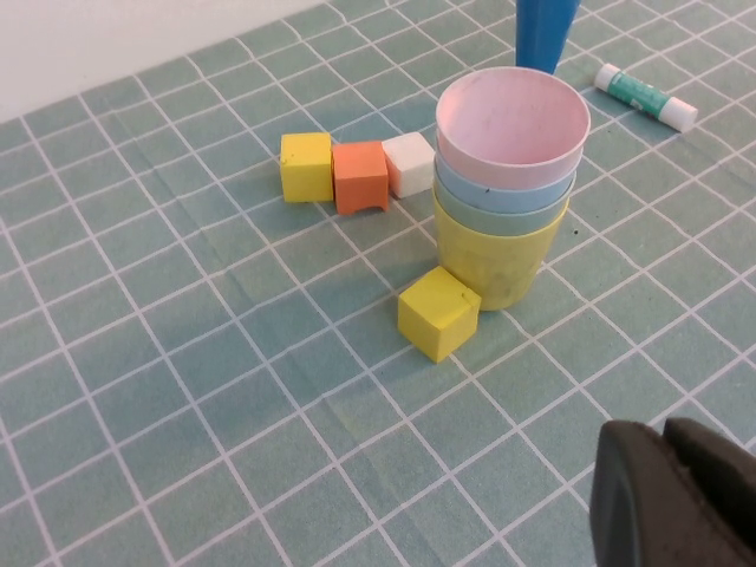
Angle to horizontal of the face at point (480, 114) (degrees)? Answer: 77
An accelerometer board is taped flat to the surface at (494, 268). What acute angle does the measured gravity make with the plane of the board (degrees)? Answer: 9
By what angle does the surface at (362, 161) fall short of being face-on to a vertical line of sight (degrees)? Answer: 1
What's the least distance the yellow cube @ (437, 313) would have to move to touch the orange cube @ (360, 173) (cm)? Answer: 9.3
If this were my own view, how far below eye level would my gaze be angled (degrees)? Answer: 50
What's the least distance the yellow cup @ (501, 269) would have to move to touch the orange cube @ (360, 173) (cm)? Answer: 8.4
